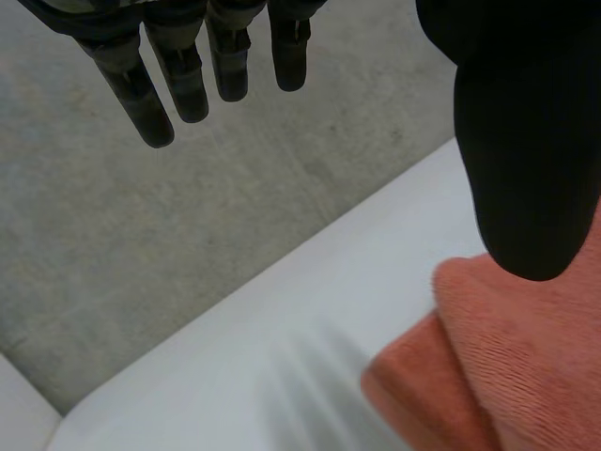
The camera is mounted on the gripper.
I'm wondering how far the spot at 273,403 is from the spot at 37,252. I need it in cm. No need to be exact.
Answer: About 49 cm.
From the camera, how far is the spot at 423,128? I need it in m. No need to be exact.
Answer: Maybe 0.76 m.
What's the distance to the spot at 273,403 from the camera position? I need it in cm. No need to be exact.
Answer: The spot at 273,403 sits about 31 cm away.
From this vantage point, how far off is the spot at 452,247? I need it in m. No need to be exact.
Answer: I'd estimate 0.38 m.
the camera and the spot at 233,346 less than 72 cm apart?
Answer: Yes
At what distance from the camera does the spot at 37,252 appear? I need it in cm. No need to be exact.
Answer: 58 cm, roughly.
